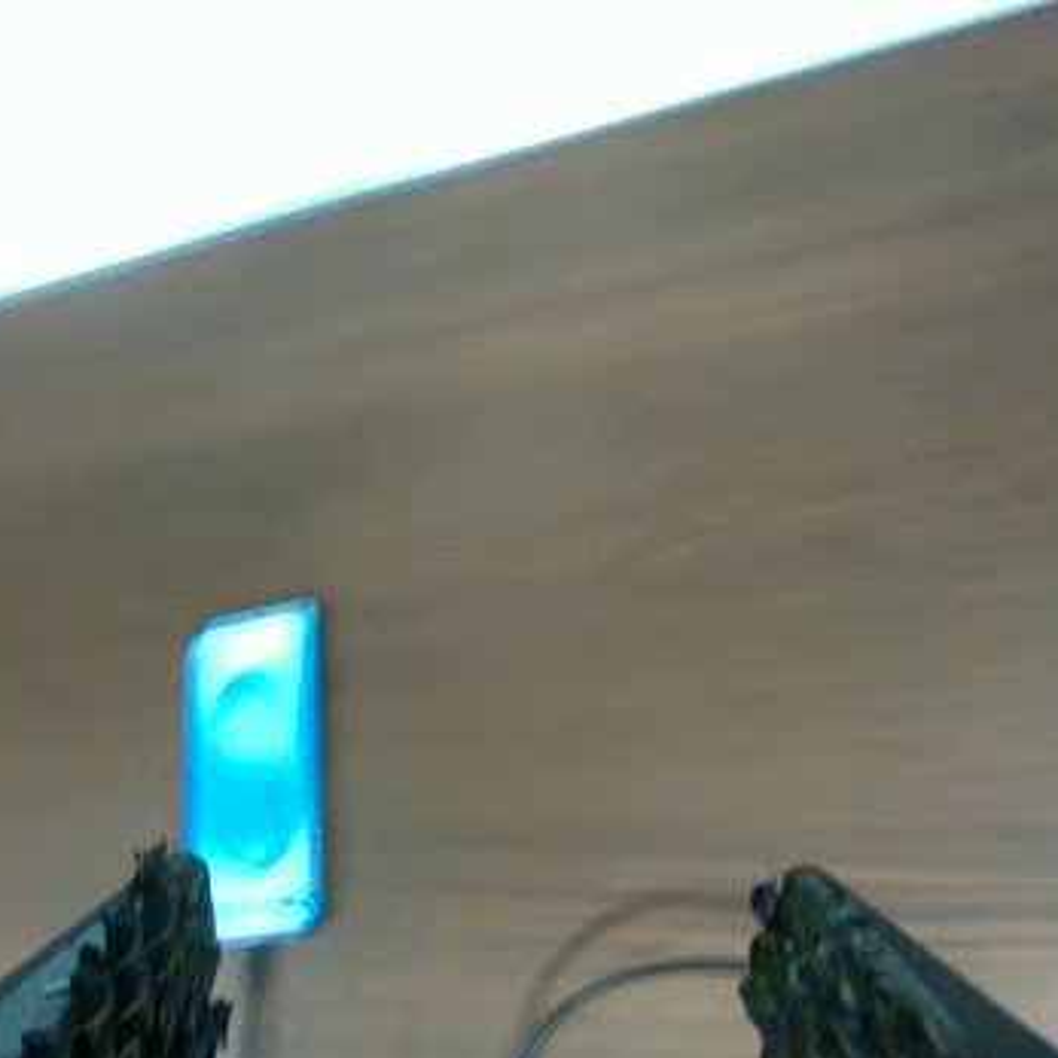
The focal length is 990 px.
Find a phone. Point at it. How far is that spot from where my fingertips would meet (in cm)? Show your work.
Where the fingertips would meet: pixel (498, 908), depth ≈ 9.5 cm
Phone: pixel (254, 748), depth ≈ 49.6 cm
Forward = object depth - fingertip depth = 49.6 - 9.5 = 40.1 cm
Right of the fingertips ≈ -12.3 cm
Down from the fingertips ≈ 6.7 cm
Straight-line distance = sqrt(forward^2 + right^2 + down^2) = sqrt(40.1^2 + (-12.3)^2 + 6.7^2) = 42.5 cm
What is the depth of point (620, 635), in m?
0.46
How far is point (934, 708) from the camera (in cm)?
39.8
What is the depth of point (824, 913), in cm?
8.1
